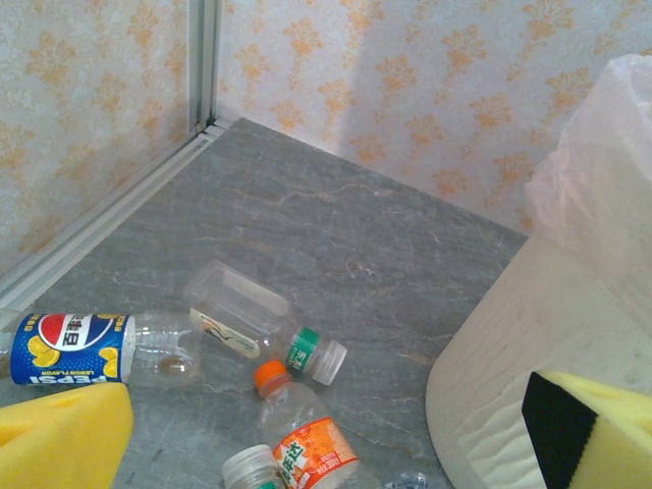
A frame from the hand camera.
In its own frame, the gripper should go toward the orange-label bottle at <316, 448> by 7 mm to the left and 200 mm down.
Along where the gripper points, the separation between its tips and the Pepsi bottle at <148, 348> is 185 mm.
Compared with the jaws, the Pepsi bottle at <148, 348> is off to the left.
Depth-wise, along the approach, the orange-label bottle at <316, 448> lies in front of the fingers by 137 mm.
